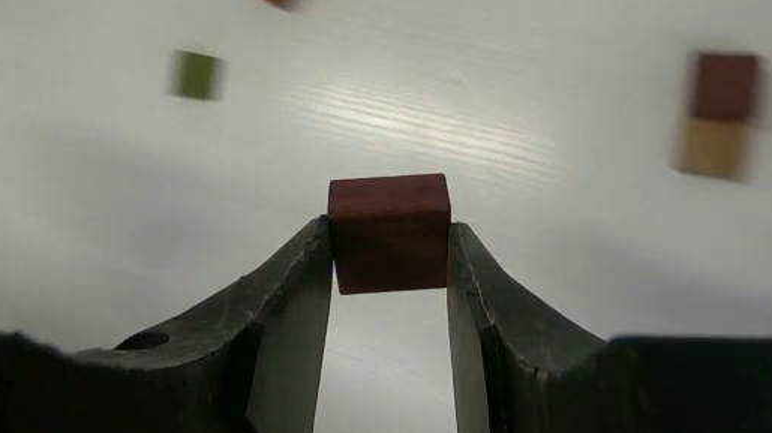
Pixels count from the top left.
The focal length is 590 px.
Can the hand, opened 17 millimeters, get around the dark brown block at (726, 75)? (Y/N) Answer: N.
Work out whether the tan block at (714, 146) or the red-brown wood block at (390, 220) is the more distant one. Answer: The tan block.
